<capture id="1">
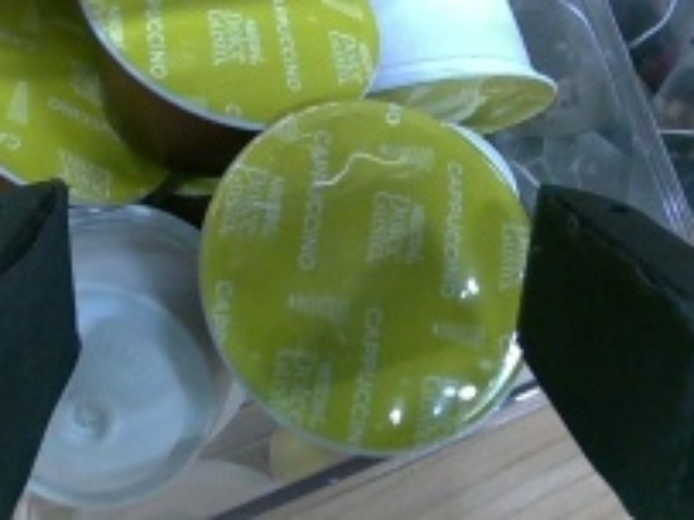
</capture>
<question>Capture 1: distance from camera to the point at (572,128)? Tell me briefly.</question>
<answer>It's about 7.1 in away.</answer>
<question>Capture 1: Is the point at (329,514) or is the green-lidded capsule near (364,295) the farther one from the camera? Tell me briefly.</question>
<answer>I'd go with the point at (329,514).</answer>
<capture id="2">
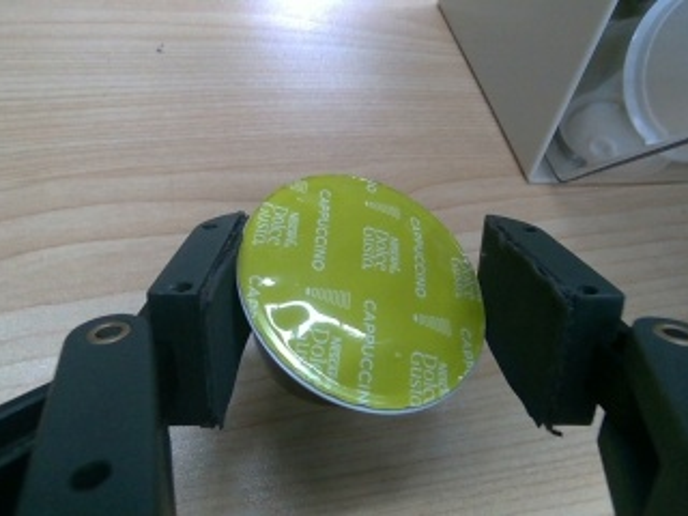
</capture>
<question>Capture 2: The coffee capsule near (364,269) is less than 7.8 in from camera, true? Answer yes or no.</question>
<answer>Yes.</answer>
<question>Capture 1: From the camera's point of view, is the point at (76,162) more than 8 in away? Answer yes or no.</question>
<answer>No.</answer>
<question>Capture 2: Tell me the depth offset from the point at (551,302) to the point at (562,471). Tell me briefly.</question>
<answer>The point at (562,471) is 1.9 in farther back.</answer>
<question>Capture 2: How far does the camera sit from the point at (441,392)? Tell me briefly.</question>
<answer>3.1 in from the camera.</answer>
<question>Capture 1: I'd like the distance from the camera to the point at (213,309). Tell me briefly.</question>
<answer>4.0 in from the camera.</answer>
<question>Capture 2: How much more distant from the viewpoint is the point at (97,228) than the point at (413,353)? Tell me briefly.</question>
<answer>2.4 in, approximately.</answer>
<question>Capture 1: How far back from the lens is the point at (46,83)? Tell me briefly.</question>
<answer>The point at (46,83) sits about 4.9 in away.</answer>
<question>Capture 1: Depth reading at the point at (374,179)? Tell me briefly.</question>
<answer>It's roughly 4.4 in from the lens.</answer>
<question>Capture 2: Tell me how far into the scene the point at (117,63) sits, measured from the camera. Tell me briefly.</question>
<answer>Roughly 7.1 in.</answer>
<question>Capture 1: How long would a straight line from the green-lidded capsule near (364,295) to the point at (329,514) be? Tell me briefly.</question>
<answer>Around 3.6 in.</answer>
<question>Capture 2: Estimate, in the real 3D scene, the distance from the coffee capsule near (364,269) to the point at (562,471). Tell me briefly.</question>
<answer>The distance is about 3.4 in.</answer>
